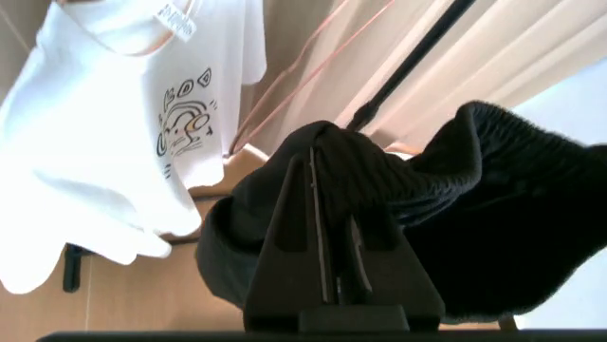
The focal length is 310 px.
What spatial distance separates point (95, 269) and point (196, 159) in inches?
26.64

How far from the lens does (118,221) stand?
44.5 centimetres

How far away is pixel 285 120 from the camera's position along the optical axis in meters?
1.125

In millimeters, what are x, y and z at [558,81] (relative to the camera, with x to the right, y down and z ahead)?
(954, -327, 1140)

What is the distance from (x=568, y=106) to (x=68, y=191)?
1.477 m

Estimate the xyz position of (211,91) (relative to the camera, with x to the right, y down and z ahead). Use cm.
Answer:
(-15.3, -13.5, 53.7)

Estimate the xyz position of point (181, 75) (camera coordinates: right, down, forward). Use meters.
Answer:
(-0.169, -0.135, 0.445)

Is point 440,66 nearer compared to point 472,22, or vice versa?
point 472,22

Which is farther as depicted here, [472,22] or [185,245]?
[185,245]

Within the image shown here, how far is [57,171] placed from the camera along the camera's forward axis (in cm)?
31.8

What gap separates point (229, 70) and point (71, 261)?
0.951 m

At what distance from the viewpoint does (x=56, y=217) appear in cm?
33.2

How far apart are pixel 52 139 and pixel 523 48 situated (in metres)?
1.145

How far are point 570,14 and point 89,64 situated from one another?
1088 mm

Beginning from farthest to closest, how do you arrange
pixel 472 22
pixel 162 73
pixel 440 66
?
pixel 440 66 → pixel 472 22 → pixel 162 73

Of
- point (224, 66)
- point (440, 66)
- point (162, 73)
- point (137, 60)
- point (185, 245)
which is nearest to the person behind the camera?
point (137, 60)

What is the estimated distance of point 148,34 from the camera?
1.067 ft

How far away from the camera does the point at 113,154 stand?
0.395 metres

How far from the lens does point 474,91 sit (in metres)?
1.138

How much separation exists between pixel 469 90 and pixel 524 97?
0.303 metres

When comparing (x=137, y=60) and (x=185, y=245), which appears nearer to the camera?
(x=137, y=60)

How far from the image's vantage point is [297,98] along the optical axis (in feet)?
3.263

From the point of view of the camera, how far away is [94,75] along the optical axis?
0.293 m
